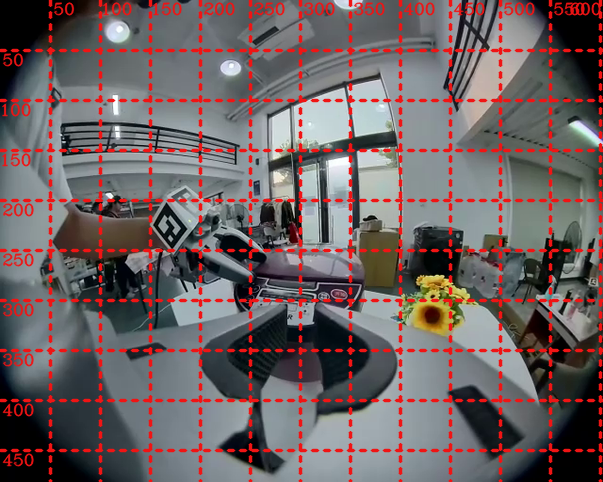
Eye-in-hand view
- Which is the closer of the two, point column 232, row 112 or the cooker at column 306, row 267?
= cooker at column 306, row 267
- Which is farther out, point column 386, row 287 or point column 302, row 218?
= point column 302, row 218
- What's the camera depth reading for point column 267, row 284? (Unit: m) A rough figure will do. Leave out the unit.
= 0.2
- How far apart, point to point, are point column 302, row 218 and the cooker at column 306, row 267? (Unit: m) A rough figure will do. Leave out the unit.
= 3.7
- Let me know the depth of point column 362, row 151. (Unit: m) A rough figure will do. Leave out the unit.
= 2.8
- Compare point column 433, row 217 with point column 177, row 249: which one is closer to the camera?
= point column 177, row 249
